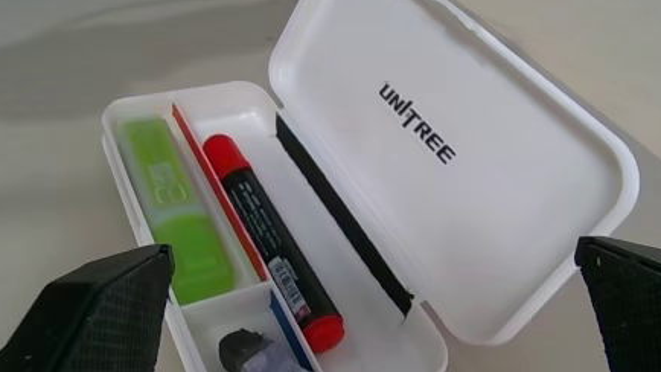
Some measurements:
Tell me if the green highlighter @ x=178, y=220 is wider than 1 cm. Yes
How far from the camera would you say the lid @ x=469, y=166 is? 22.0 cm
